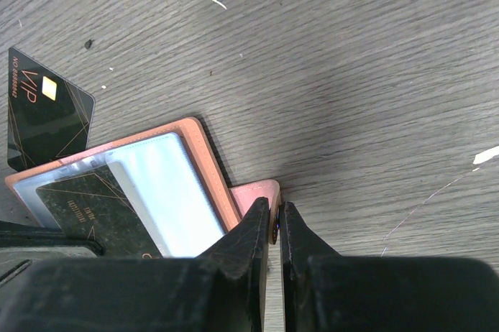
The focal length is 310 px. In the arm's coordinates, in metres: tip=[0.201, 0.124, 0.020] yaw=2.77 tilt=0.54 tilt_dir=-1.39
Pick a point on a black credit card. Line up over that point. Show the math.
Black credit card: at (51, 105)
Going straight down, the gripper lands at: (281, 197)
Error right in the picture ≈ -0.134 m
Error up in the picture ≈ 0.040 m
Picture right, in the arm's axes = (cos(yaw), sin(yaw)) = (cos(2.77), sin(2.77)) = (-0.932, 0.363)
Picture up, in the arm's axes = (-sin(yaw), cos(yaw)) = (-0.363, -0.932)
Move = error right * picture right + error up * picture up = -0.134 * (-0.932, 0.363) + 0.040 * (-0.363, -0.932) = (0.110, -0.086) m
Goal = tip + move = (0.201, 0.124) + (0.110, -0.086) = (0.311, 0.038) m
Distance to move = sqrt(0.110^2 + (-0.086)^2) = 0.140 m
Lined up already (within 0.02 m)? 0.140 >= 0.02, so no
